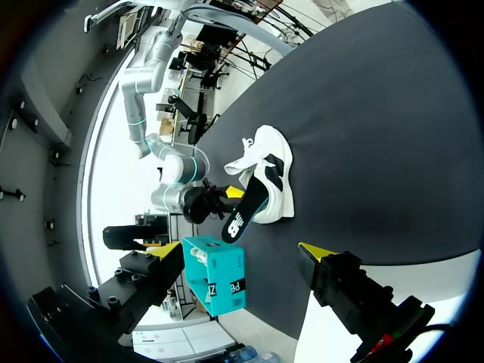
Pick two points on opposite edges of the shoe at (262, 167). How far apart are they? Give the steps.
Actual size ~ 24.8 cm
Opposite edges: (247, 139), (289, 217)
Size in pixels = sqrt((289 - 247)**2 + (217 - 139)**2) = 89 px
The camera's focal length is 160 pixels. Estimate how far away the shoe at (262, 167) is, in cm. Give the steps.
Distance = focal length * actual size / size in pixels = 160 * 24.8 / 89 = 44.6 cm
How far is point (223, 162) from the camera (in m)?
0.780
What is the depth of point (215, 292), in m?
0.489
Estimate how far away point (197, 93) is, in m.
3.837
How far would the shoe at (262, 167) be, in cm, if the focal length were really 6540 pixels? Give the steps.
Distance = focal length * actual size / size in pixels = 6540 * 24.8 / 89 = 1822.4 cm
